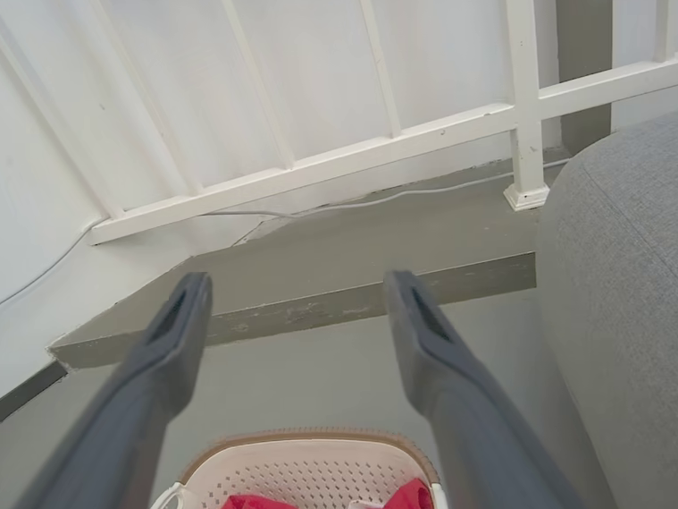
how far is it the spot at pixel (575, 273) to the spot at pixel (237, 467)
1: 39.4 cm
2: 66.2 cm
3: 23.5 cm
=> 1
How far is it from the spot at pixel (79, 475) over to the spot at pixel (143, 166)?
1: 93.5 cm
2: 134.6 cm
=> 1
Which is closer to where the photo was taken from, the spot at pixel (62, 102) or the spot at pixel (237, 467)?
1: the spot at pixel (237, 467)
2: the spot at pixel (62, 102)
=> 1
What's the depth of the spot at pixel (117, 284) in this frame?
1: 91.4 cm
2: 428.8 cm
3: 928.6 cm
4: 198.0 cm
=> 1
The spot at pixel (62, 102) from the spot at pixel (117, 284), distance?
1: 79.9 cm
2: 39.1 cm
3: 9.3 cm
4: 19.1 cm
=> 2
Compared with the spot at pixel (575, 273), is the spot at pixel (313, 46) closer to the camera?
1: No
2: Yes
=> 1
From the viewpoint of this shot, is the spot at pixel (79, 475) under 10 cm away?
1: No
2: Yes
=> 2
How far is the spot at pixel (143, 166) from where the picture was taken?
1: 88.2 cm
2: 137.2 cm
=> 1
